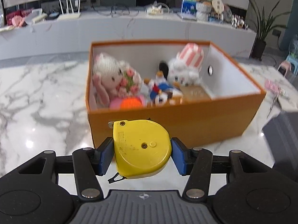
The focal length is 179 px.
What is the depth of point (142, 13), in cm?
134.1
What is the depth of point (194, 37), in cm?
138.1
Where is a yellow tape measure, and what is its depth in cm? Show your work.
Position in the image: (141, 149)
Edge pixels: (114, 151), (170, 144)
Size in the image = sqrt((170 - 114)**2 + (151 - 144)**2) = 56 px
Actual size ~ 4.1 cm
Depth = focal length * actual size / size in the image = 179 * 4.1 / 56 = 13.1 cm
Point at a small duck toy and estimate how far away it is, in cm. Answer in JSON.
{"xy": [161, 88], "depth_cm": 33.5}
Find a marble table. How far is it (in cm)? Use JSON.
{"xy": [18, 106], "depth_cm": 33.4}
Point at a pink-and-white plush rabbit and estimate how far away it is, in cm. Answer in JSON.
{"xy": [111, 80], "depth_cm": 30.8}
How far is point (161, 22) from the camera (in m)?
1.28
